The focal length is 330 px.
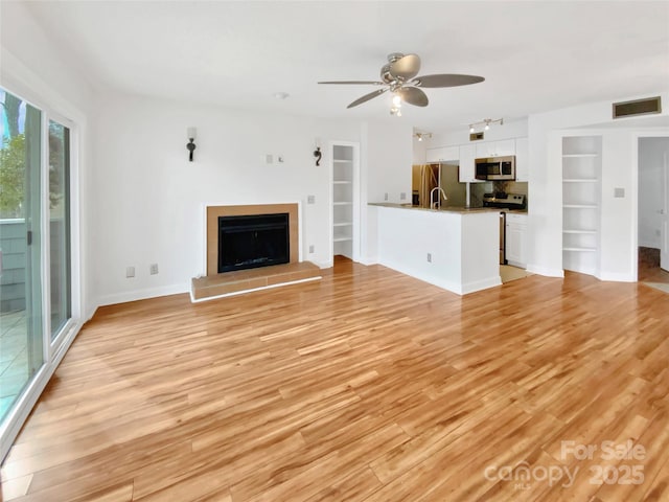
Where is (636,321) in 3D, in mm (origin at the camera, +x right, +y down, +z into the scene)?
(3051, 714, 3330)

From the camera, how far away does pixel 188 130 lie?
14.1 feet

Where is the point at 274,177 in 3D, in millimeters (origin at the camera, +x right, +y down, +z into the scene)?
(-913, -1119, 5000)

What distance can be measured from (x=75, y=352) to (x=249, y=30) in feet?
9.78

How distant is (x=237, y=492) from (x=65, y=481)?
84 centimetres

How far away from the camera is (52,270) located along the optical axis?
2.84m

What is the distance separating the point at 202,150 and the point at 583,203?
227 inches

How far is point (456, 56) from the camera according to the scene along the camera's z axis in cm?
284

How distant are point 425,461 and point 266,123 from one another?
4.58m

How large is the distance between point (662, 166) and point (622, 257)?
2934mm

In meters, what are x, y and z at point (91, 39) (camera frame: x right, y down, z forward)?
(-1.85, -1.61, 2.50)

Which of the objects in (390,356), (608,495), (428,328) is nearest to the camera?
(608,495)

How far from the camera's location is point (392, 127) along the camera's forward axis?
5.85m

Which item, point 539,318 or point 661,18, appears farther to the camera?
point 539,318

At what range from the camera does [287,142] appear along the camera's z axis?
5.06 metres

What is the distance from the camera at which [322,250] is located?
557cm

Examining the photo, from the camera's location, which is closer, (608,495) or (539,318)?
(608,495)

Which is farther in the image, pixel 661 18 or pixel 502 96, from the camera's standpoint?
pixel 502 96

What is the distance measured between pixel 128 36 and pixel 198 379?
2605mm

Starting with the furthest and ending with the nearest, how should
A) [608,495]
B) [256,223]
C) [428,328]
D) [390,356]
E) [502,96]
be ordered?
[256,223]
[502,96]
[428,328]
[390,356]
[608,495]

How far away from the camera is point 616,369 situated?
8.05ft

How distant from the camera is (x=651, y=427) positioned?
1.86 metres

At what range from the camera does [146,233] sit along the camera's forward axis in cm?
421
